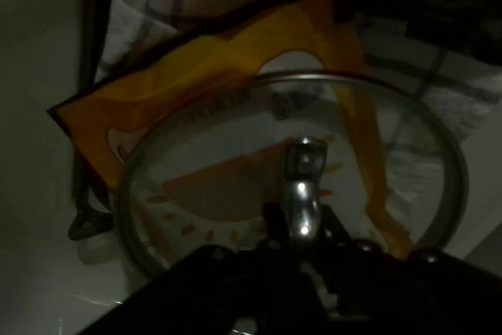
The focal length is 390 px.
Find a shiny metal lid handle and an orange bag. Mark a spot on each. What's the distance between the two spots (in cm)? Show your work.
Shiny metal lid handle: at (302, 196), depth ≈ 16.0 cm
Orange bag: at (197, 61), depth ≈ 15.1 cm
Gap across the image ≈ 6.8 cm
Depth gap = 16.0 - 15.1 = 0.9 cm
Total distance = √(gap across the image² + depth gap²) = √(6.8² + 0.9²) = 6.9 cm
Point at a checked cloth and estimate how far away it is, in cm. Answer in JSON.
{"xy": [461, 90], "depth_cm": 17.5}
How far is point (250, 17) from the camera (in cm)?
15.0
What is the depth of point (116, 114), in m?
0.159
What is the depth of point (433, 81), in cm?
17.5
